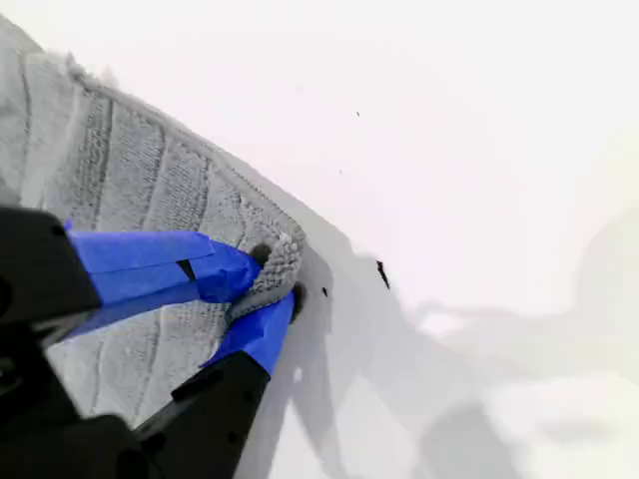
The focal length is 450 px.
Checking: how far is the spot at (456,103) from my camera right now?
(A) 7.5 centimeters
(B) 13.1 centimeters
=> B
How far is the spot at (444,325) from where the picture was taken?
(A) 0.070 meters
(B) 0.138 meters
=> B
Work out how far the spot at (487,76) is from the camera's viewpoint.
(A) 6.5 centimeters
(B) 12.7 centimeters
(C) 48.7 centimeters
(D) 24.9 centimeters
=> B
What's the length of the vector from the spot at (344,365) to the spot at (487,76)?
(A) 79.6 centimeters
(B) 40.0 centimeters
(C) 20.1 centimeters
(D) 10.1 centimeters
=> D
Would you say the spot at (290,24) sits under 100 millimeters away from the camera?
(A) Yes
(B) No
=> B
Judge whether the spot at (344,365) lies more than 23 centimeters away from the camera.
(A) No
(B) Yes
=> A
